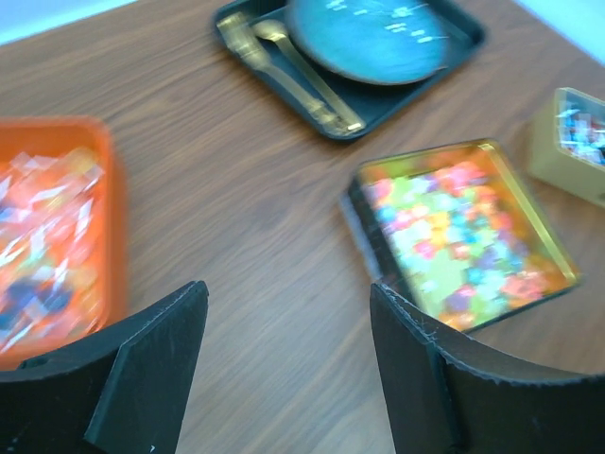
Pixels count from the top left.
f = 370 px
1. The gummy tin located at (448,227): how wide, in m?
Around 0.181m across.
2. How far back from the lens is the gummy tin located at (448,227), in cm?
Maybe 38.3cm.
